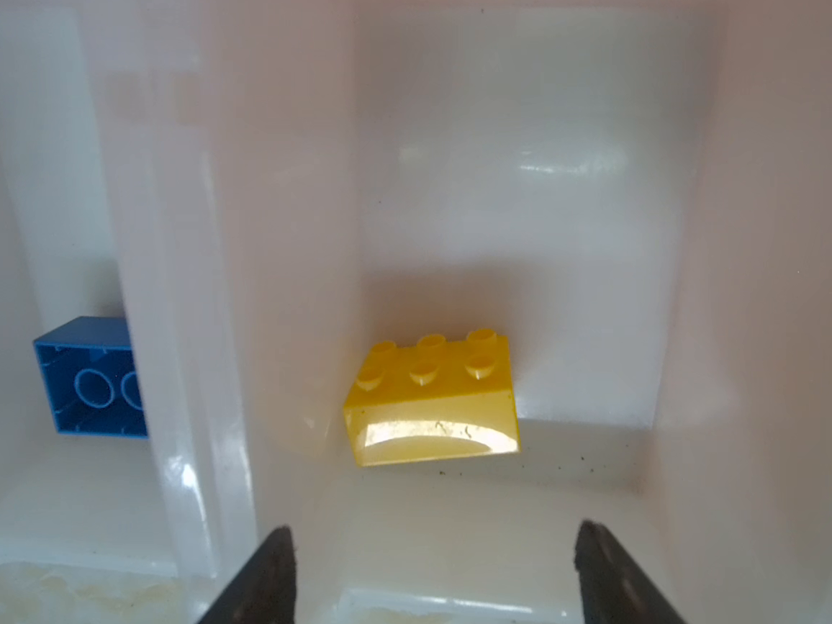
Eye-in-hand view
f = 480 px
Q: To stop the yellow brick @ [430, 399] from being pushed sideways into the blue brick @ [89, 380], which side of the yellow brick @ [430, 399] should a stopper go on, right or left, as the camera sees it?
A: left
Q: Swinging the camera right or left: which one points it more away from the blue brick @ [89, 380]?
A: right
